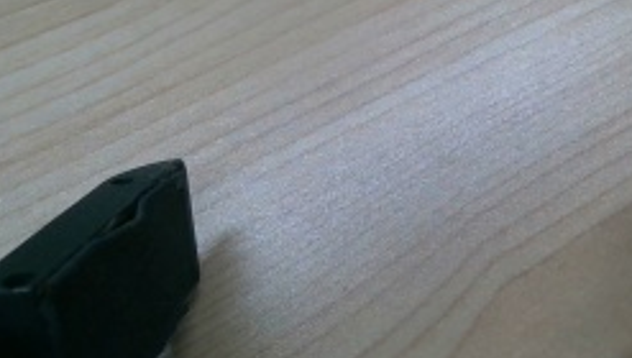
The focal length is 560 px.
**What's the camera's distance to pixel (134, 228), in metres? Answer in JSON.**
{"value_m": 0.074}

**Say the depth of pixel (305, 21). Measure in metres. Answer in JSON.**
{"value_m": 0.125}

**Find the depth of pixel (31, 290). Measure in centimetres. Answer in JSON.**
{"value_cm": 6.0}

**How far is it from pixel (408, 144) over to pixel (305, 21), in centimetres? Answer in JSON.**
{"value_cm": 3.9}

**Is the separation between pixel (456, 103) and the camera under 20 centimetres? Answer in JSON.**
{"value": true}

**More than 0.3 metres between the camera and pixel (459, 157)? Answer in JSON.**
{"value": false}

